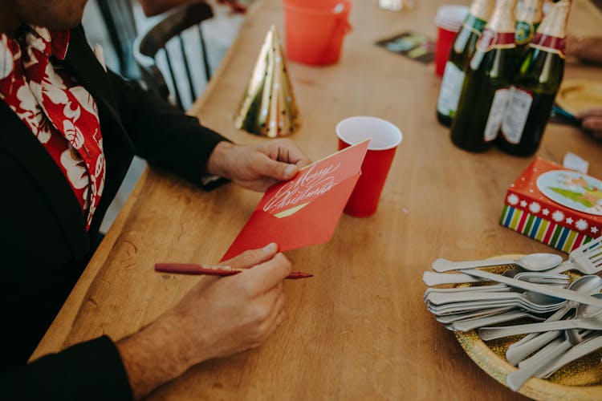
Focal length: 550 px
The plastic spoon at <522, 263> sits 57.2 cm from the camera.
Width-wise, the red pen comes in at 0.9 cm.
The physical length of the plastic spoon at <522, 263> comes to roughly 13.3 cm.
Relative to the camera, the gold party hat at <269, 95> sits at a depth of 81.9 cm.
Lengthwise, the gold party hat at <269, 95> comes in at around 16.5 cm.
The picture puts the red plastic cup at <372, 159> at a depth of 62.2 cm.
